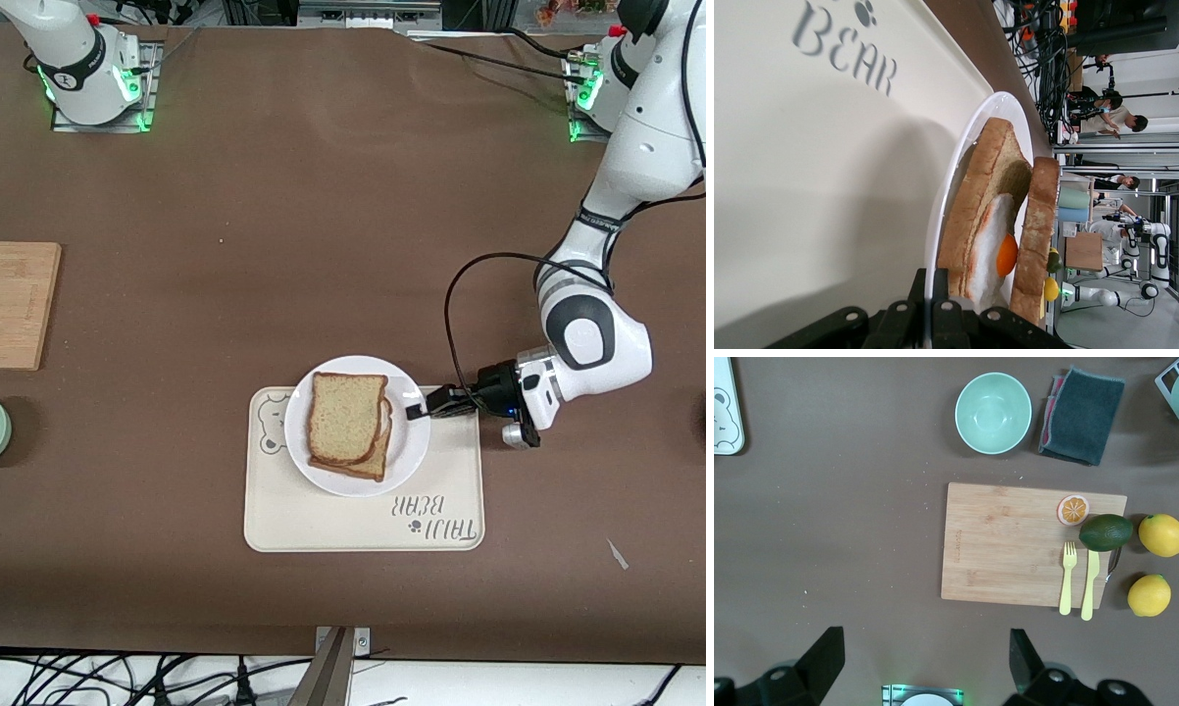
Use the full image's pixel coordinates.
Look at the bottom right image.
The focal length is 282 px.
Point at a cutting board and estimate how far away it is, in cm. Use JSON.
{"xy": [1026, 544], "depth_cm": 54.0}
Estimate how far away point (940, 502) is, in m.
0.535
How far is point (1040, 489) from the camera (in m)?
0.511
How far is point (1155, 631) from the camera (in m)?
0.605
